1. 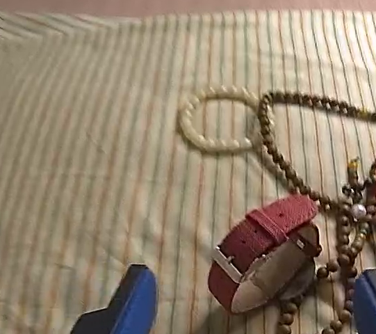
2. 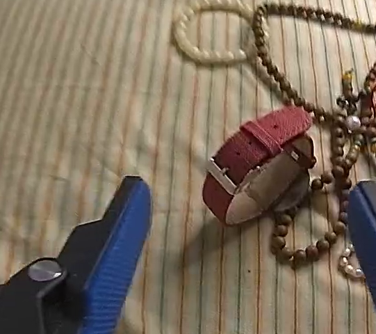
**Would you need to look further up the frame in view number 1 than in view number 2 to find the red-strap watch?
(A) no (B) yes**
(A) no

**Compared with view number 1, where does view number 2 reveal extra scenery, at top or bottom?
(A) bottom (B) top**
(A) bottom

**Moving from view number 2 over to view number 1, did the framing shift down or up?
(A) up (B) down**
(A) up

